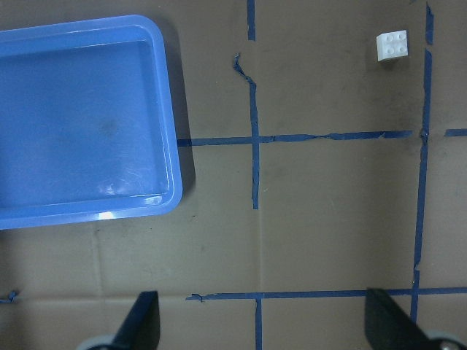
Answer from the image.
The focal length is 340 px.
Your fingertips get to the white block if you move the hand 7 in right, 8 in up and 11 in forward.
